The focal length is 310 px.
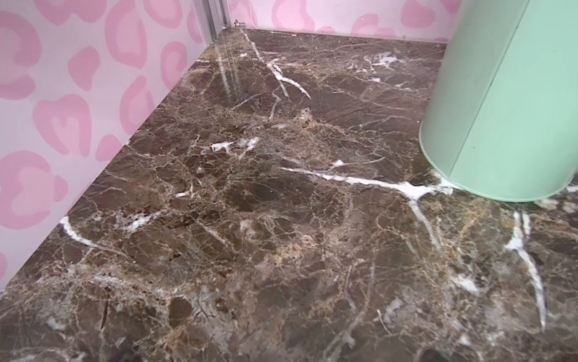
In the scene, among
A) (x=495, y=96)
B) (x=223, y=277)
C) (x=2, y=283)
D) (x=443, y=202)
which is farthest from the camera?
(x=2, y=283)

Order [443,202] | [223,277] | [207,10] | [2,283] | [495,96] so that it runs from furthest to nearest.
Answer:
[207,10] → [2,283] → [443,202] → [223,277] → [495,96]

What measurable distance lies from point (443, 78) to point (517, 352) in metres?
0.155

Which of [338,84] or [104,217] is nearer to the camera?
[104,217]

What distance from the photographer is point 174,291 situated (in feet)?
0.652

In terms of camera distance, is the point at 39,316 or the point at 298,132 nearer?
the point at 39,316

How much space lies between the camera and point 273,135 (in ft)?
0.928

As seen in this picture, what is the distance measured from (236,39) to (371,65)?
17.5cm

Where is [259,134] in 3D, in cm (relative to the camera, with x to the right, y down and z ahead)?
(-2.8, -4.0, 28.6)

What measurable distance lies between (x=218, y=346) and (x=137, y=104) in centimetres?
28.3

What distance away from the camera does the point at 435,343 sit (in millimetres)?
169

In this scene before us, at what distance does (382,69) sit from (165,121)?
227mm

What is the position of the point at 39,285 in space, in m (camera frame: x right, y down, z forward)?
(-0.174, 0.069, 0.208)

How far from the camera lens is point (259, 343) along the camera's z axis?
17.6 cm

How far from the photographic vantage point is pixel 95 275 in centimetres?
21.1

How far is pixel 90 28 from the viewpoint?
0.949ft

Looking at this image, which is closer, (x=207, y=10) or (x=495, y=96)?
(x=495, y=96)

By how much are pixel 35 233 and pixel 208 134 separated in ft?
0.583

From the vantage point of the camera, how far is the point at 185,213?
23.7 centimetres

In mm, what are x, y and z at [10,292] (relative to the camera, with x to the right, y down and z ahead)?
(-194, 73, 207)

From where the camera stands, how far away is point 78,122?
0.294 m

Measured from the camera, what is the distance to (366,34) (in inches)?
15.57

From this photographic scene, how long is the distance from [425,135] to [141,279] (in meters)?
0.231
